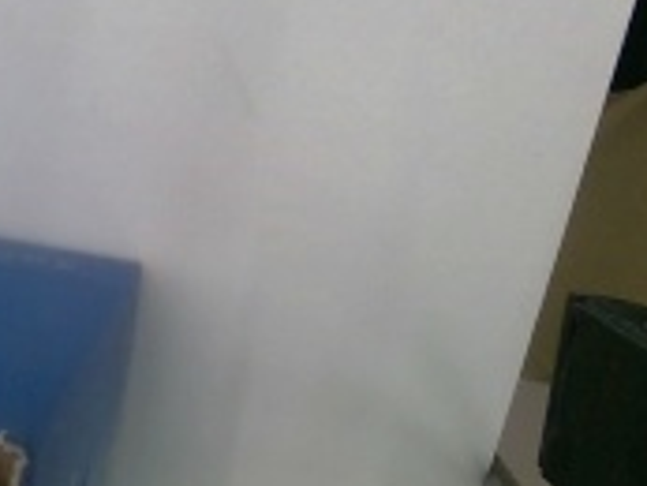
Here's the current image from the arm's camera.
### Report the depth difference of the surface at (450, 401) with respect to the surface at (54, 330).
by 114 millimetres

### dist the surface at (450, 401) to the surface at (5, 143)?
It comes to 183 millimetres.

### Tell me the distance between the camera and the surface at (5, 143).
About 272 millimetres from the camera.

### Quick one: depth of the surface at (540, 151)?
294 millimetres.

